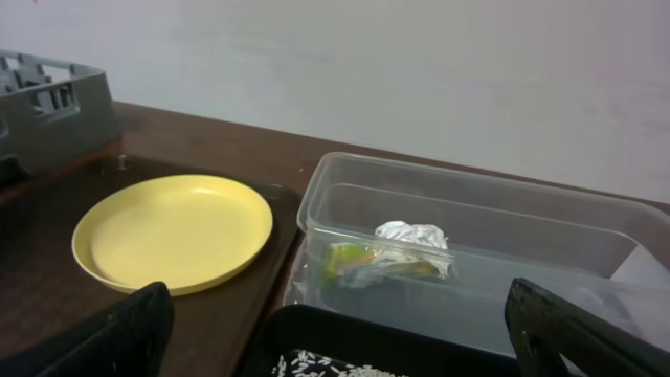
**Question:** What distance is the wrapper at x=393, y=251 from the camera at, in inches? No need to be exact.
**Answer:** ~11 in

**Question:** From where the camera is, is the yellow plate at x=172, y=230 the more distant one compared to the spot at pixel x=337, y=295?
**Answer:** Yes

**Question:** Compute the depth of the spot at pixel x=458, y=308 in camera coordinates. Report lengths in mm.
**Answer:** ~261 mm

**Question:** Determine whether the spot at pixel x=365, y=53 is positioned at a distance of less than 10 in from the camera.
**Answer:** No

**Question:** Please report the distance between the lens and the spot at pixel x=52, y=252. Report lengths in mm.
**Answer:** ~317 mm

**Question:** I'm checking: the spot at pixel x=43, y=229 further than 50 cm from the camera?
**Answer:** No

